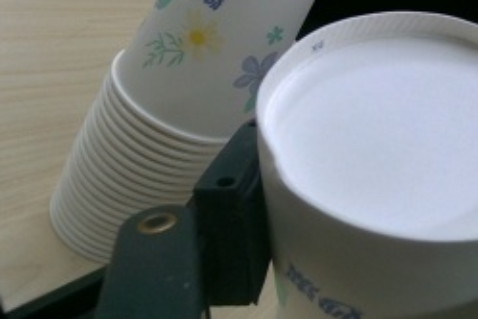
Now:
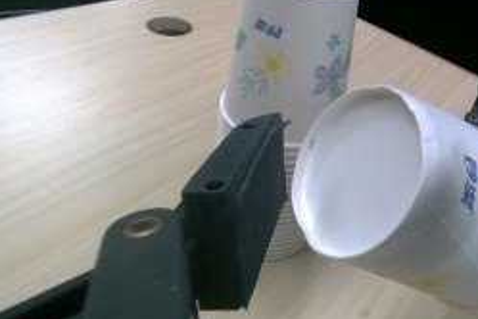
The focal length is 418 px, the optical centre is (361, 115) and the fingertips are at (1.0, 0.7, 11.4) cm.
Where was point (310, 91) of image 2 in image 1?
[230, 80]
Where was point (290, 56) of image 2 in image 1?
[222, 34]
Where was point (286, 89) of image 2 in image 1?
[205, 70]
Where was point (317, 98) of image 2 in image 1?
[236, 91]
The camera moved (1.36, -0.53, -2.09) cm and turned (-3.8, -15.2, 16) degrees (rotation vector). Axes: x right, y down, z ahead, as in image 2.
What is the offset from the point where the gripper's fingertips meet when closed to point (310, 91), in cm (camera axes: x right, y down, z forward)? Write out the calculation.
In image 1: (230, 80)
Lens distortion: small
Without the rotation = (230, 80) rotated by (3.8, 15.2, -16) degrees = (335, 75)
Parallax in x = 335 - 310 = 25 px
Pixels from centre = 335 - 361 = -26 px
Depth = (focal length * move right - pixels from centre * move ahead) / parallax = (418 * 1.36 - (-26) * (-2.09)) / 25 = (568.48 - 54.34) / 25 = 514.14 / 25 = 20.6 cm
Right of the camera = (x - centre x) * depth / focal length = (310 - 361) * 20.6 / 418 = -2.5 cm
Down from the camera = (y - centre y) * depth / focal length = (91 - 115) * 20.6 / 418 = -1.2 cm
Offset = (right, down, depth) - fingertips = (-2.5, -1.2, 20.6) - (1.0, 0.7, 11.4) = (-3.5, -1.9, 9.2) cm
If I closed now, would that point be between the fingertips? no
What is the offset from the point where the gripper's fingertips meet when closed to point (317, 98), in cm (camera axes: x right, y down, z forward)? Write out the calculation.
In image 1: (236, 91)
Lens distortion: small
Without the rotation = (236, 91) rotated by (3.8, 15.2, -16) degrees = (343, 84)
Parallax in x = 343 - 317 = 26 px
Pixels from centre = 343 - 361 = -18 px
Depth = (focal length * move right - pixels from centre * move ahead) / parallax = (418 * 1.36 - (-18) * (-2.09)) / 26 = (568.48 - 37.62) / 26 = 530.86 / 26 = 20.4 cm
Right of the camera = (x - centre x) * depth / focal length = (317 - 361) * 20.4 / 418 = -2.1 cm
Down from the camera = (y - centre y) * depth / focal length = (98 - 115) * 20.4 / 418 = -0.8 cm
Offset = (right, down, depth) - fingertips = (-2.1, -0.8, 20.4) - (1.0, 0.7, 11.4) = (-3.1, -1.5, 9.0) cm
If I closed now, would that point be between the fingertips? no
